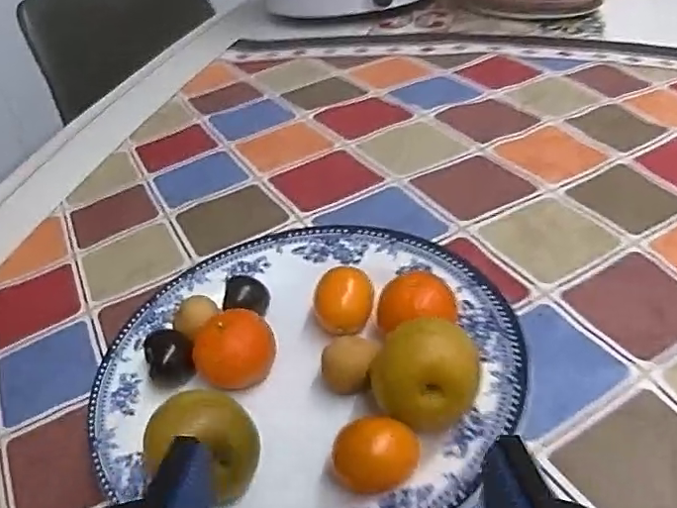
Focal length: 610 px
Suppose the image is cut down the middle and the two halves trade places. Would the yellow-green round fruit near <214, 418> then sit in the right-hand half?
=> yes
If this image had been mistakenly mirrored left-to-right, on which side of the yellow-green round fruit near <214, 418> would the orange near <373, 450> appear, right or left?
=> left
